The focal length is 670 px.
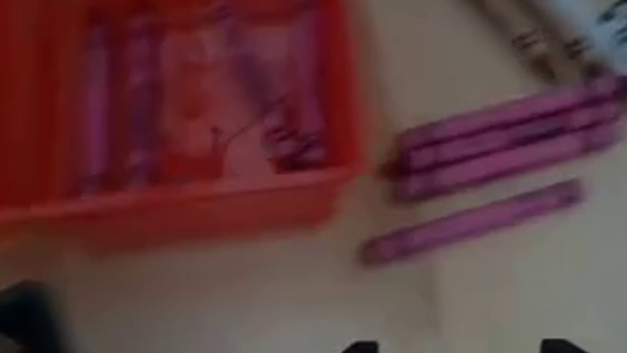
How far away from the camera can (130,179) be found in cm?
24.6

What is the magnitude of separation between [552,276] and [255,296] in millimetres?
100

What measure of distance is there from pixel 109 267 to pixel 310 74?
10.1 centimetres

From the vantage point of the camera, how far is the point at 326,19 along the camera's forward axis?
24.4 cm

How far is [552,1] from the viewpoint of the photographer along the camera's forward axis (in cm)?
26.6

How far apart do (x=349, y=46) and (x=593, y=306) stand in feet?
0.374

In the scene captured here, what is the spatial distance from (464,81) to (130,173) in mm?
127

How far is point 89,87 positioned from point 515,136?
6.22 inches

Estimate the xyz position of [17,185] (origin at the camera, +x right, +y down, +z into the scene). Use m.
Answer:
(-0.092, 0.004, 0.222)

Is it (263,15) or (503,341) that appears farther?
(263,15)

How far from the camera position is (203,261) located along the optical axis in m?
0.233

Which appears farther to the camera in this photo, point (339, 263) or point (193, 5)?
point (193, 5)

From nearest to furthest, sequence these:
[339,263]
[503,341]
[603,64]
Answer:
[503,341] → [339,263] → [603,64]

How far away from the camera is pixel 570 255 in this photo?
8.51 inches

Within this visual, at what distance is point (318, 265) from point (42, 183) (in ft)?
0.316

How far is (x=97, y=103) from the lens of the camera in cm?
26.0

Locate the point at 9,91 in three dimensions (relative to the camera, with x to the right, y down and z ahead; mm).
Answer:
(-94, -26, 225)

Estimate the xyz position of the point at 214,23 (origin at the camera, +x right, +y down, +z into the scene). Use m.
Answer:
(-0.038, -0.059, 0.278)

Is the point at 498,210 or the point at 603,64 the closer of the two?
the point at 498,210

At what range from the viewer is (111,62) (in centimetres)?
27.0

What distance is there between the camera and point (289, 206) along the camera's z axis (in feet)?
0.677

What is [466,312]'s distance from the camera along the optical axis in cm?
21.2

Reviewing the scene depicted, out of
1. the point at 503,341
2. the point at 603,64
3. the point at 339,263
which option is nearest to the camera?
the point at 503,341
